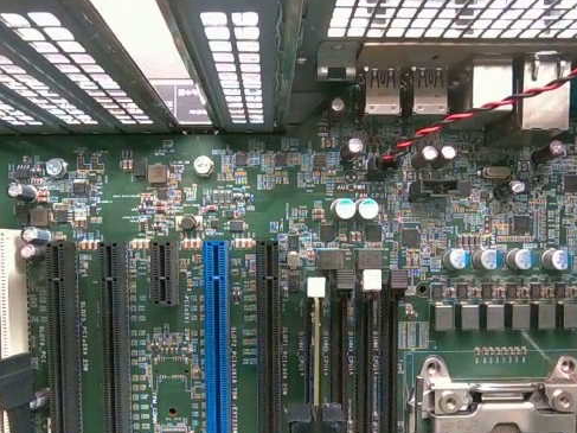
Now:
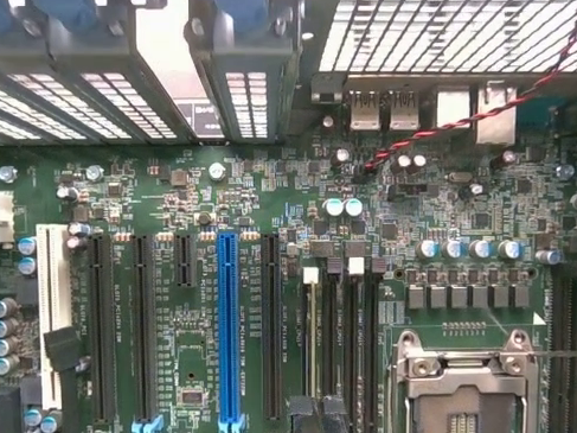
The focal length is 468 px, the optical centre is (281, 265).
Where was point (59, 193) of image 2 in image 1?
[11, 192]
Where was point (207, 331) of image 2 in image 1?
[192, 358]
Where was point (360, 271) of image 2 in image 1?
[377, 286]
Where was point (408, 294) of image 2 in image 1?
[433, 314]
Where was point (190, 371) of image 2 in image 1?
[171, 406]
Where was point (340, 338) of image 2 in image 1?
[352, 366]
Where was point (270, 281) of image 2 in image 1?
[268, 298]
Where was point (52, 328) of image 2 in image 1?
[1, 355]
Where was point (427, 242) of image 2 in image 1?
[456, 251]
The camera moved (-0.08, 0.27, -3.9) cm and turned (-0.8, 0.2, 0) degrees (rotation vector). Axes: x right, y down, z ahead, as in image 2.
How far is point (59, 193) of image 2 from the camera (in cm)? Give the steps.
In image 1: (11, 192)
Lens distortion: small
With the camera's turn undone = (11, 192) rotated by (0.8, -0.2, 0) degrees = (8, 185)
Shift in x = 8 - 59 = -51 px
Pixels from centre = 8 - 281 = -273 px
Depth = (focal length * move right - pixels from centre * move ahead) / shift = (468 * (-0.08) - (-273) * (-3.9)) / (-51) = (-37.44 - 1064.7) / (-51) = -1102.14 / (-51) = 21.6 cm
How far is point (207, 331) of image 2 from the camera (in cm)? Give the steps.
In image 1: (192, 358)
Lens distortion: small
With the camera's turn undone = (192, 358) rotated by (0.8, -0.2, 0) degrees = (191, 351)
Shift in y = 351 - 331 = 20 px
Pixels from centre = 351 - 265 = 86 px
Depth = (focal length * move down - pixels from centre * move ahead) / shift = (468 * 0.27 - 86 * (-3.9)) / 20 = (126.36 - (-335.4)) / 20 = 461.76 / 20 = 23.1 cm
